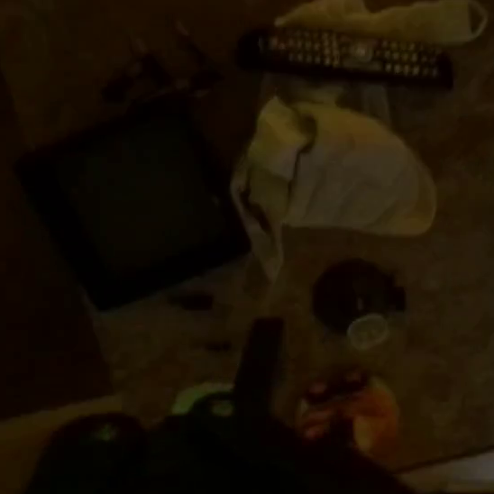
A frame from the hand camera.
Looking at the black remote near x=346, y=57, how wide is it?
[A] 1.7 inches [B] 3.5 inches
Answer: A
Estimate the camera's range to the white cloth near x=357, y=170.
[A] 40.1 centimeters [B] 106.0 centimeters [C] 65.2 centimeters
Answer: C
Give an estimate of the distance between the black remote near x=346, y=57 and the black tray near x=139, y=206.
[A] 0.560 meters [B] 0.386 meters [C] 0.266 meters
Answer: C
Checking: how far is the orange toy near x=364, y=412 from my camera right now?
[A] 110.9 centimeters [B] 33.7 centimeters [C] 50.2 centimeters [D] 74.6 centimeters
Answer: D
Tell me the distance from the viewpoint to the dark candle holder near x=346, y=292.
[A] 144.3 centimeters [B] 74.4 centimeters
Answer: B
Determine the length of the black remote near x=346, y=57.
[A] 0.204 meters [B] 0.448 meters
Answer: A
